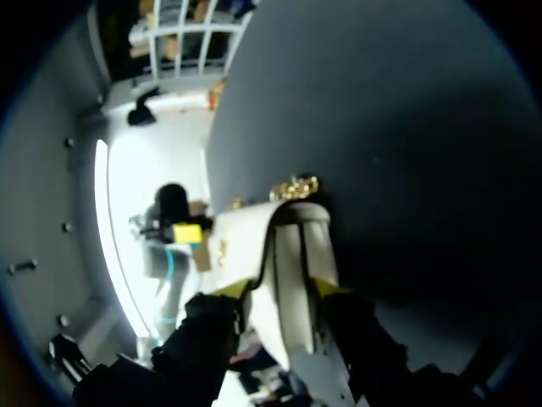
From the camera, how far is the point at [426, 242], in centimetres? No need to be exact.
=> Depth: 6 centimetres.
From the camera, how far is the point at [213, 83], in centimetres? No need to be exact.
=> Depth: 261 centimetres.
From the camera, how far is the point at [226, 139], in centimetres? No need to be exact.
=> Depth: 38 centimetres.
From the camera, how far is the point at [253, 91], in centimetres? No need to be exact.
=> Depth: 21 centimetres.
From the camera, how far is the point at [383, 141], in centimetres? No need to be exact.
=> Depth: 8 centimetres.
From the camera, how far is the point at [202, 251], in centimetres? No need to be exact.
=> Depth: 196 centimetres.
